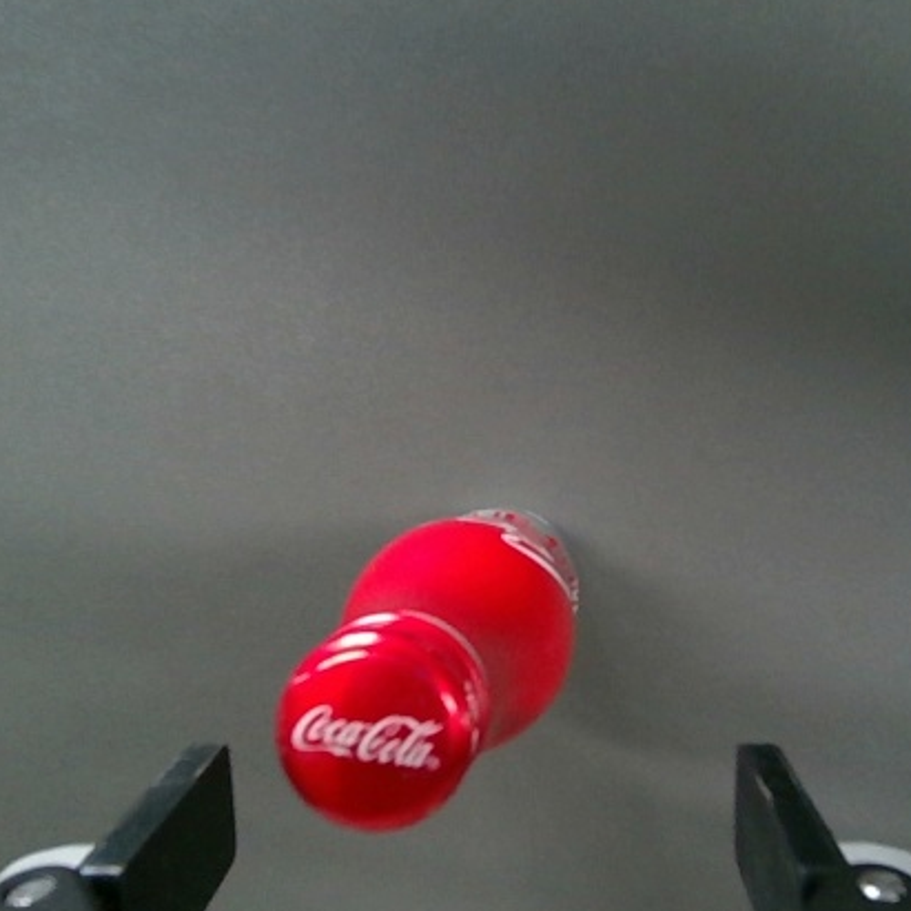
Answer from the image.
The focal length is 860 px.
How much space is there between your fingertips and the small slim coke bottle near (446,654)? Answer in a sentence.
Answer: The straight-line distance between the gripper tips and the small slim coke bottle near (446,654) is 4.0 cm.
